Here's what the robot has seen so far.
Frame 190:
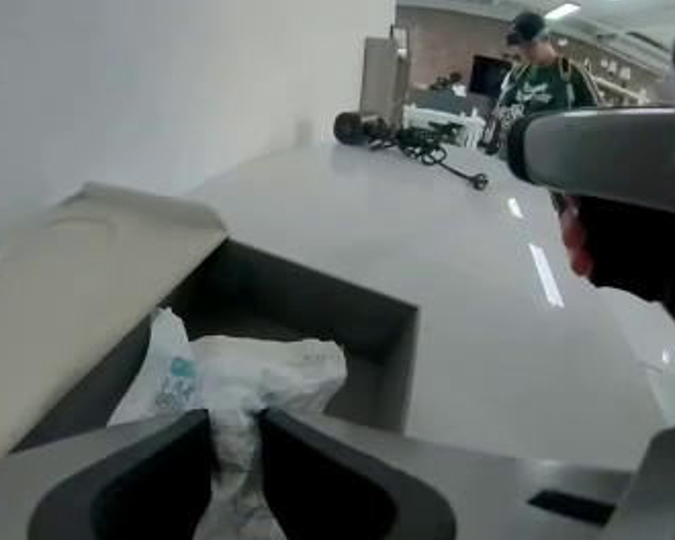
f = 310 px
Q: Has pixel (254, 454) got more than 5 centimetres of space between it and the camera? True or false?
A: True.
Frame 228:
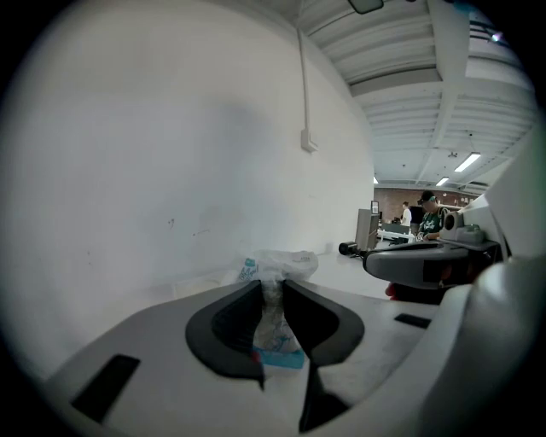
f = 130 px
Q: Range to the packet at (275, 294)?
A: 10.0 centimetres.
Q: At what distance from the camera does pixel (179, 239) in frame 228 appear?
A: 29.6 centimetres.
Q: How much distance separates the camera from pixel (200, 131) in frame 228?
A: 28.9 centimetres.
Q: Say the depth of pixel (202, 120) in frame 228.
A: 28.5 centimetres.
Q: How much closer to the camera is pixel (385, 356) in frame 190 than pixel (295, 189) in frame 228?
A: 34.9 centimetres.
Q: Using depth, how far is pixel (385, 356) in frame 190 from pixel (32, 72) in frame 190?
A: 34.5 centimetres.
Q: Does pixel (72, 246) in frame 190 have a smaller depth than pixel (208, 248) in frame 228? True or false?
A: True.
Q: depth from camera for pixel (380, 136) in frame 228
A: 208.0 centimetres.
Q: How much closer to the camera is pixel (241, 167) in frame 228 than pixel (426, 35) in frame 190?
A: 498.4 centimetres.
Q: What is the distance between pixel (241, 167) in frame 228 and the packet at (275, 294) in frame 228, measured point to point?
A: 37.7 centimetres.
